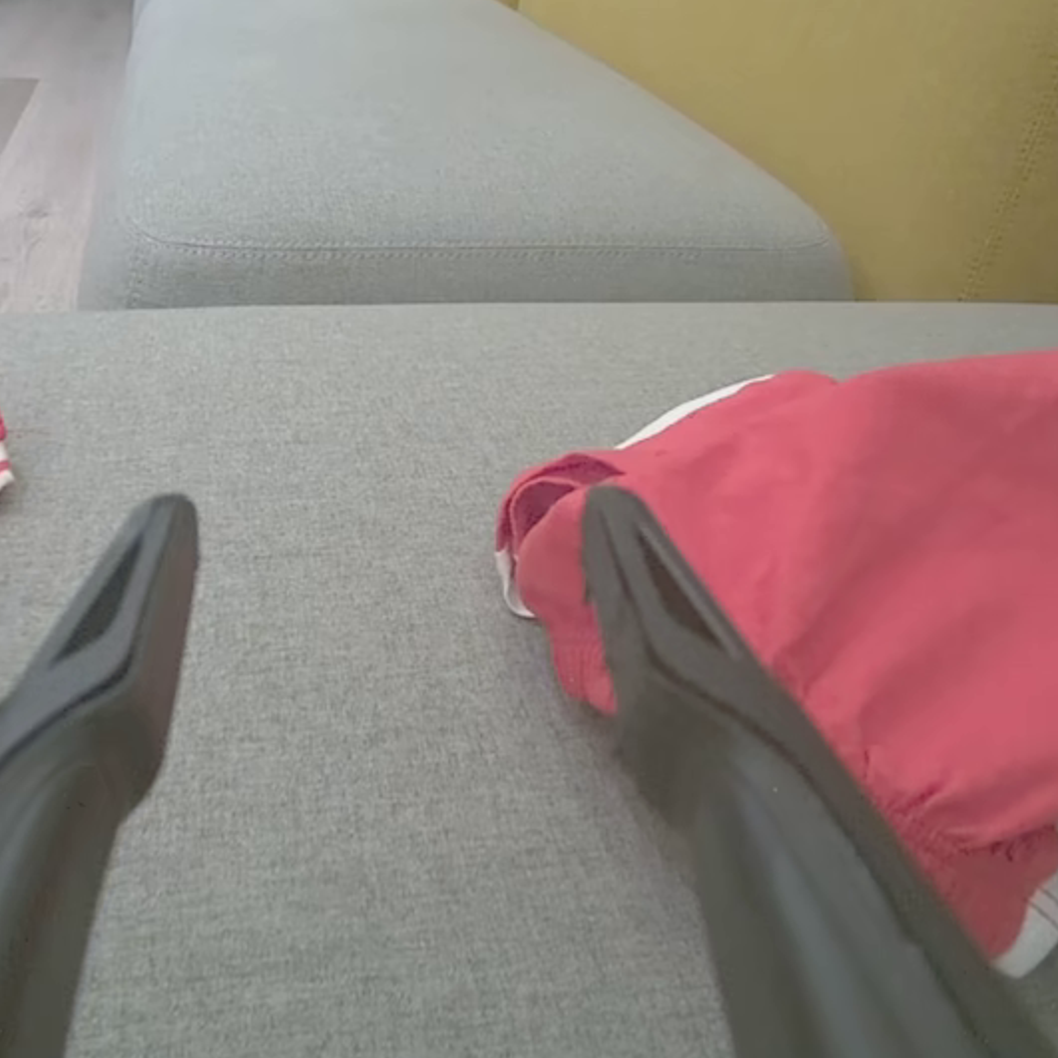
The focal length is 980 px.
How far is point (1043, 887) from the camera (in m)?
0.18
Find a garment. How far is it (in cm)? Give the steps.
Location: (1021, 532)
Endpoints: (974, 356), (1030, 972)
Size in pixels = sqrt((1030 - 974)**2 + (972 - 356)**2) = 619 px
Physical size ~ 13.0 cm
Depth = focal length * physical size / size in pixels = 980 * 13.0 / 619 = 20.6 cm
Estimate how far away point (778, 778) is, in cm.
6.9
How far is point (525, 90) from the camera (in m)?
0.88
